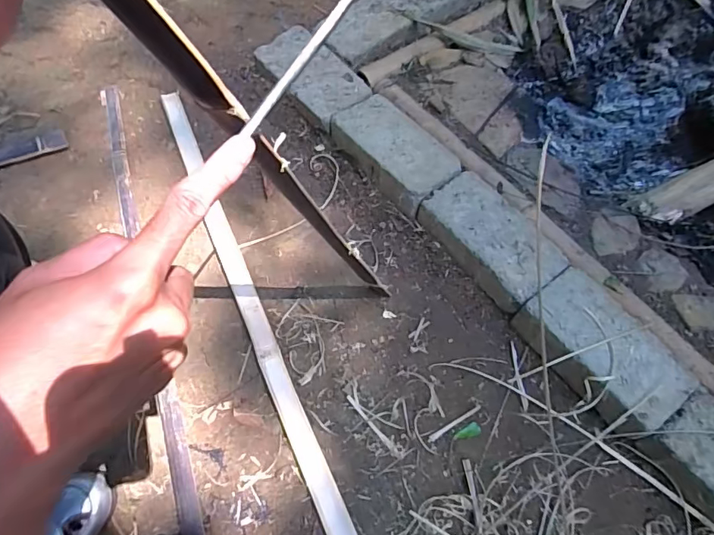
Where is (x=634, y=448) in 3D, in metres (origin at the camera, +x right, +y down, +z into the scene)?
(0.353, 0.231, 0.609)

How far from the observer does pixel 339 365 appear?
666 millimetres

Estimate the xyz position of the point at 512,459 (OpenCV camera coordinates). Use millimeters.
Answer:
(198, 244, 608)

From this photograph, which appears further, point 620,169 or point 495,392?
point 620,169

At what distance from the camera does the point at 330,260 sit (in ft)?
2.437

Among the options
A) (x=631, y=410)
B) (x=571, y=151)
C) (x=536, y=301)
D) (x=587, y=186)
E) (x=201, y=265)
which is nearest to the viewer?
(x=631, y=410)

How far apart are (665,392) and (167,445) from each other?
0.610m

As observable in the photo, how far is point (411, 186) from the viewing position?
716mm

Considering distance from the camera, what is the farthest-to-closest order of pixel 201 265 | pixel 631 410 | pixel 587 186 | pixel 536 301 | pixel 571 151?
pixel 571 151 → pixel 587 186 → pixel 201 265 → pixel 536 301 → pixel 631 410

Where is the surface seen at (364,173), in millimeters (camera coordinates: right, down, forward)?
(13, -154, 788)

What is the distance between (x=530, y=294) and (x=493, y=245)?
84 mm

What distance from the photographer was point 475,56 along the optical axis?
35.58 inches

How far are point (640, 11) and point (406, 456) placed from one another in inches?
42.14

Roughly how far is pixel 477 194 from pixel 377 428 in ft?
1.203

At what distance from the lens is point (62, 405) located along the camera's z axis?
186mm

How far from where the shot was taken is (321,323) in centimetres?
68.8

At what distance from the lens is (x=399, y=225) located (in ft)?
2.459

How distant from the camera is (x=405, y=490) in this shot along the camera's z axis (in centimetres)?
59.1

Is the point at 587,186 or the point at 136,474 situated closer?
the point at 136,474

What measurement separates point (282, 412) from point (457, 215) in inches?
14.44

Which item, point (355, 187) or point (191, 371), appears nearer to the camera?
point (191, 371)

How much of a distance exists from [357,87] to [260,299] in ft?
1.312

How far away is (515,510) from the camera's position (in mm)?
562
